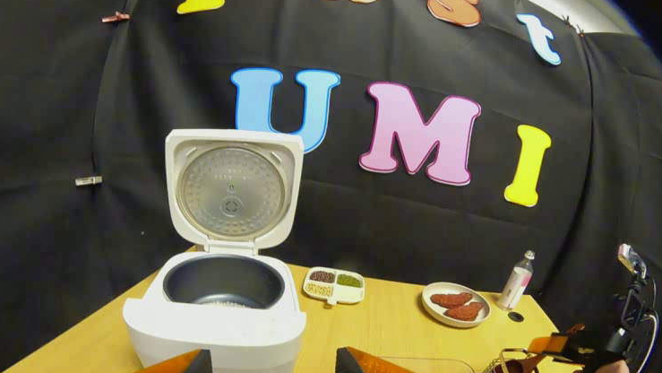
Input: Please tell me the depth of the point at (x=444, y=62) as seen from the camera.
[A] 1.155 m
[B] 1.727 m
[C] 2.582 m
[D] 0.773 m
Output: [D]
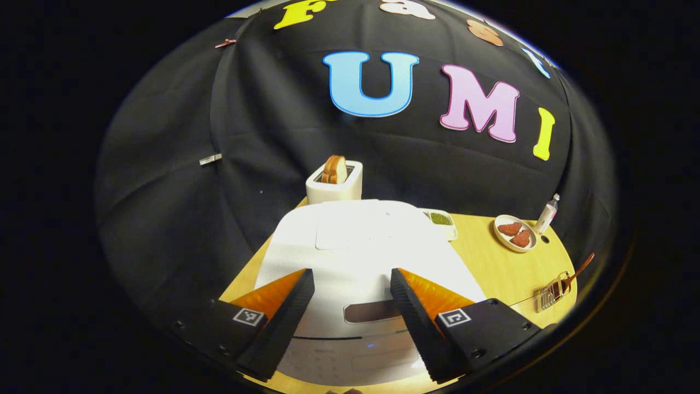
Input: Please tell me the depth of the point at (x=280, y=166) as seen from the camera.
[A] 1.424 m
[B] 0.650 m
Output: [B]
